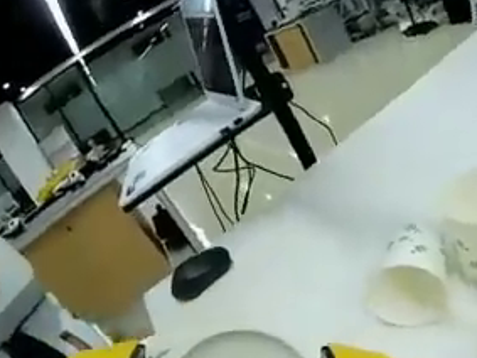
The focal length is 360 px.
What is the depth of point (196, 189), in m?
2.809
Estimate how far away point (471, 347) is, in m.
0.210
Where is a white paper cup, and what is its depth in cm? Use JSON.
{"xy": [408, 298], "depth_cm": 27.2}
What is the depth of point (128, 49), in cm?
497.2
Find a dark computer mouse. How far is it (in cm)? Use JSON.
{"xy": [206, 265], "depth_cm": 49.3}
